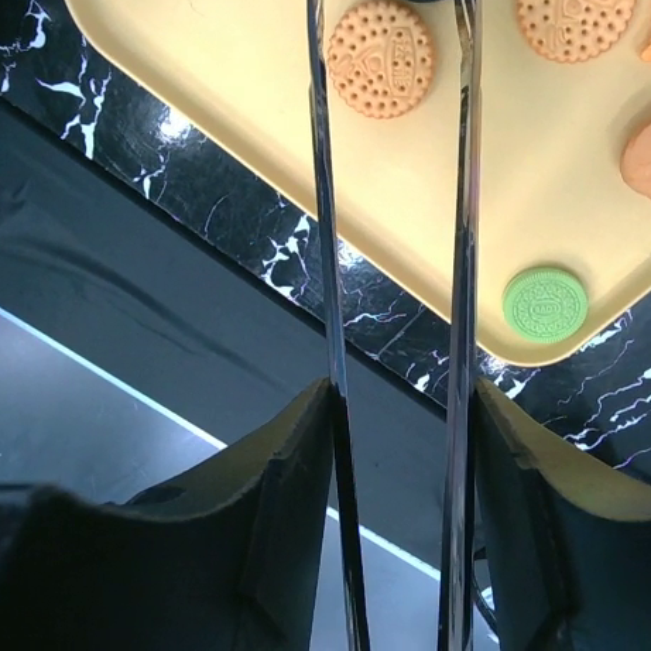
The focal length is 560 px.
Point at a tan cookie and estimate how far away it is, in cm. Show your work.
Position in the image: (381, 47)
Opposite edges: (328, 59), (432, 59)
Apparent size = 432 − 328 = 104 px
Real size ≈ 4.7 cm
Depth = focal length × real size ÷ apparent size = 560 × 4.7 ÷ 104 = 25.3 cm
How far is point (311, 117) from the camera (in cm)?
26.3
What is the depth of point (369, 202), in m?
0.286
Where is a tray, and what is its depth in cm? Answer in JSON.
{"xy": [212, 43], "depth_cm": 25.3}
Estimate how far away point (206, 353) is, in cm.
34.6
